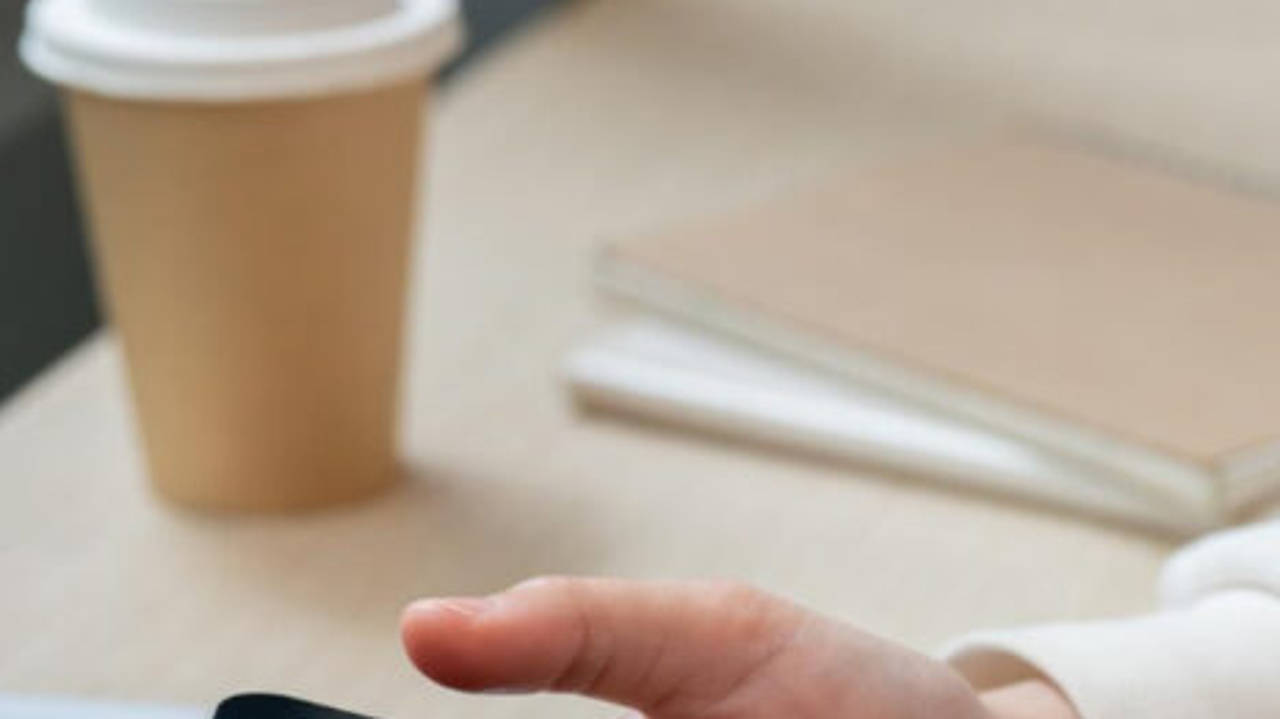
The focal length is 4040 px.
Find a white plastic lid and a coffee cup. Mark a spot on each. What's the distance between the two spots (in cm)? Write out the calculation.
White plastic lid: at (239, 12), depth ≈ 79.0 cm
Coffee cup: at (250, 186), depth ≈ 80.2 cm
Gap in the image plane ≈ 3.3 cm
Depth gap = 80.2 - 79.0 = 1.2 cm
Straight-line distance = √(gap in the image plane² + depth gap²) = √(3.3² + 1.2²) = 3.5 cm
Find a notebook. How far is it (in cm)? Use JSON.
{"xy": [1112, 322], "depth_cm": 88.3}
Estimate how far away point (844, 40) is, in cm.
113.7
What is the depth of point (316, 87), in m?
0.792
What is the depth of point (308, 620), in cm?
80.3
